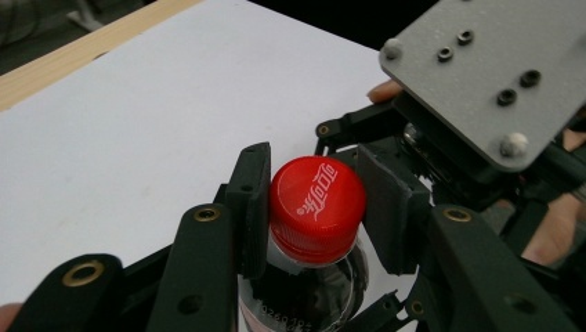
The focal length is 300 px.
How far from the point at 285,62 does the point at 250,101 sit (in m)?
0.101

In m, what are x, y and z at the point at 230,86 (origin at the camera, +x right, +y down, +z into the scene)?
(-0.083, -0.107, 0.405)

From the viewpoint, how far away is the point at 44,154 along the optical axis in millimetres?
315

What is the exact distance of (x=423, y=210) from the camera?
0.078 metres

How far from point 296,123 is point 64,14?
1.523 metres

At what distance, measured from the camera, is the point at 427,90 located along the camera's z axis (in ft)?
0.333

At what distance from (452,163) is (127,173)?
0.302m

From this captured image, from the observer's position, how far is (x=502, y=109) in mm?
90

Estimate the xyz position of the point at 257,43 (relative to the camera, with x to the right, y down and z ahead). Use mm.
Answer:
(-53, -192, 471)

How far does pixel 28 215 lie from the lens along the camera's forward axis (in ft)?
0.904

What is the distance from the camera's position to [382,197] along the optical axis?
88mm

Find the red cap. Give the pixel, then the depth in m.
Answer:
(317, 199), 0.090 m

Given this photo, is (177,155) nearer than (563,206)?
No

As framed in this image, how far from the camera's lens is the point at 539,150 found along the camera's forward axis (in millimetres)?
85

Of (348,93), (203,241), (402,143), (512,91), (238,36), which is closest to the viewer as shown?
(203,241)

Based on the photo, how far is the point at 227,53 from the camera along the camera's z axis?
0.449 m

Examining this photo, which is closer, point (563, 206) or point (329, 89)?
point (563, 206)
